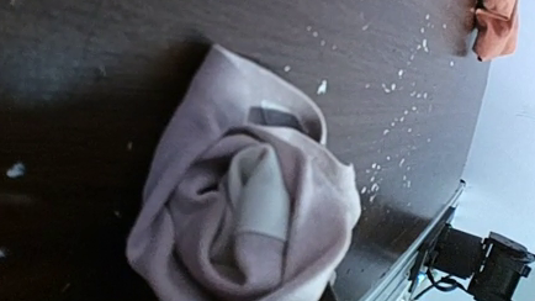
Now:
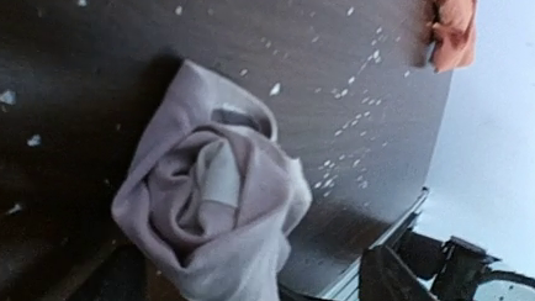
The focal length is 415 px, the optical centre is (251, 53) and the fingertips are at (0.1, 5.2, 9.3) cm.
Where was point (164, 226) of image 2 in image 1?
[192, 263]
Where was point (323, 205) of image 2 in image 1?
[368, 211]
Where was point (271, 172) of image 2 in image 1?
[328, 195]
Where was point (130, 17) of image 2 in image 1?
[140, 3]
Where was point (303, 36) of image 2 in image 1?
[353, 23]
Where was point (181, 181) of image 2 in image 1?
[210, 201]
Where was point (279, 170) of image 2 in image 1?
[337, 193]
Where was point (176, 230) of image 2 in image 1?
[208, 271]
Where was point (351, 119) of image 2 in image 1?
[399, 115]
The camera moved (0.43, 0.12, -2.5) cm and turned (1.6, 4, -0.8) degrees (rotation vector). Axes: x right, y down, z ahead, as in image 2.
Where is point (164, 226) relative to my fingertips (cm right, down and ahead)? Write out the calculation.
Same point in image 1: (192, 263)
Lens distortion: too large to triangulate
Estimated depth ≈ 9.3 cm
Right of the camera ≈ -2.1 cm
Down from the camera ≈ 4.2 cm
Offset = (right, down, depth) - fingertips = (-2.1, 4.2, 9.3) - (0.1, 5.2, 9.3) = (-2.2, -1.0, 0.0) cm
Is that point where the fingertips would close? maybe
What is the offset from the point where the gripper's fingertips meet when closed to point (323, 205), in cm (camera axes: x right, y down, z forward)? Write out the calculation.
Same point in image 1: (368, 211)
Lens distortion: too large to triangulate
Estimated depth ≈ 23.6 cm
Right of the camera ≈ 4.4 cm
Down from the camera ≈ 9.1 cm
Offset = (right, down, depth) - fingertips = (4.4, 9.1, 23.6) - (0.1, 5.2, 9.3) = (4.3, 3.9, 14.3) cm
Is that point where the fingertips would close? no
